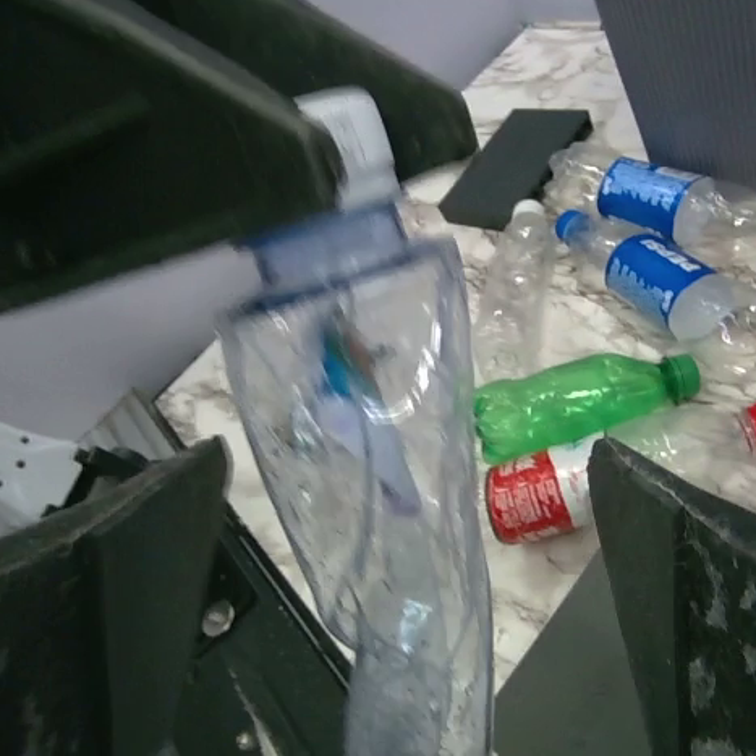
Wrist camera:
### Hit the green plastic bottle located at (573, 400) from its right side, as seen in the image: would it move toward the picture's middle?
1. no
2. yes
2. yes

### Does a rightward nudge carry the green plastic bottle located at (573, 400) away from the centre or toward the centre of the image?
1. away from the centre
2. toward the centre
1. away from the centre

